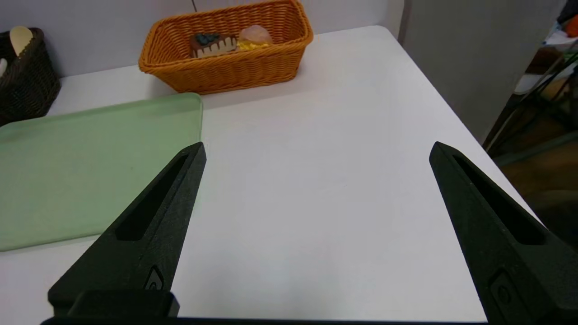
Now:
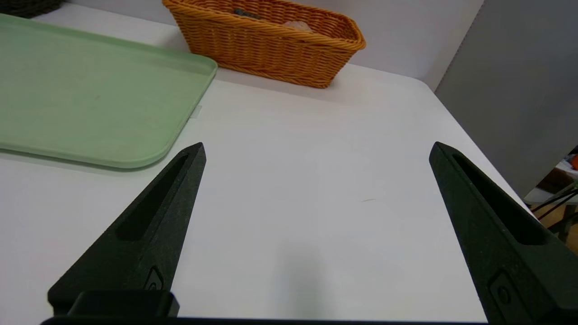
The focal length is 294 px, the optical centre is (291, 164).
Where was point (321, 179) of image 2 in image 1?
[306, 175]
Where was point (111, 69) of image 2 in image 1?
[128, 136]
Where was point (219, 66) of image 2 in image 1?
[202, 94]
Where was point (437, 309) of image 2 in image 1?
[397, 247]
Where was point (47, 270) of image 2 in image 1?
hidden
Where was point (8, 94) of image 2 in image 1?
[79, 190]
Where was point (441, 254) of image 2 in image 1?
[400, 205]
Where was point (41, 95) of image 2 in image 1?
[97, 182]
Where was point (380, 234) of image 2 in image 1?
[354, 205]
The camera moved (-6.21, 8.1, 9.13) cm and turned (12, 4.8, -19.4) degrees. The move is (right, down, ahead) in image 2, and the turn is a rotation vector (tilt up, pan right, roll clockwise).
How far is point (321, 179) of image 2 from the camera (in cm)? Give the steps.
In image 1: (306, 175)
Lens distortion: small
Without the rotation = (306, 175) rotated by (-12, -4.8, 19.4) degrees = (267, 237)
Parallax in y = 237 - 179 = 58 px
Pixels from centre = 237 - 164 = 73 px
Depth = (focal length * move down - pixels from centre * move ahead) / parallax = (294 * 8.1 - 73 * 9.13) / 58 = (2381.4 - 666.49) / 58 = 1714.91 / 58 = 29.6 cm
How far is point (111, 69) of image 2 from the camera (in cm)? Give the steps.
In image 1: (128, 136)
Lens distortion: small
Without the rotation = (128, 136) rotated by (-12, -4.8, 19.4) degrees = (107, 138)
Parallax in y = 138 - 69 = 69 px
Pixels from centre = 138 - 164 = -26 px
Depth = (focal length * move down - pixels from centre * move ahead) / parallax = (294 * 8.1 - (-26) * 9.13) / 69 = (2381.4 - (-237.38)) / 69 = 2618.78 / 69 = 38.0 cm
